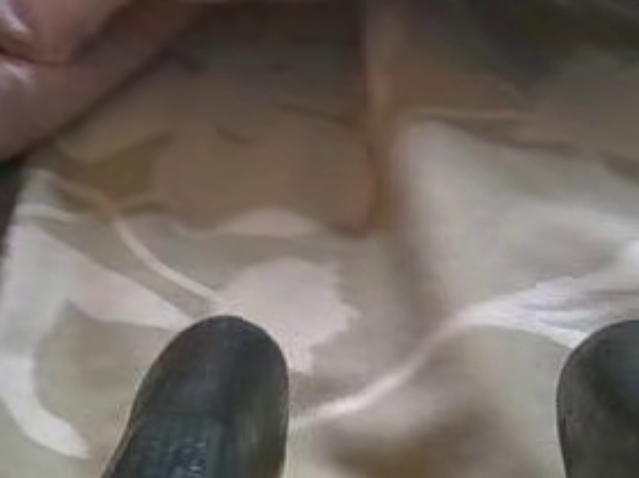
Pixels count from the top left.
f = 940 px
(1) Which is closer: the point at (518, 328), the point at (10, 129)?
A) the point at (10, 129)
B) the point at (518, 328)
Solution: B
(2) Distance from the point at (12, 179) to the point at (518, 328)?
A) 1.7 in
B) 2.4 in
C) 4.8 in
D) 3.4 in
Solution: C
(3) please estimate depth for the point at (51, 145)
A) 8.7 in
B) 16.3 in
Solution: A
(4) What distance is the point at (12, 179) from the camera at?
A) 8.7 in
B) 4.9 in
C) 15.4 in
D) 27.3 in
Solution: A
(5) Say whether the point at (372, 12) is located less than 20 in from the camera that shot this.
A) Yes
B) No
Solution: A
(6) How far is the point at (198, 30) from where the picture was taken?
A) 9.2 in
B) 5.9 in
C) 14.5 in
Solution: A
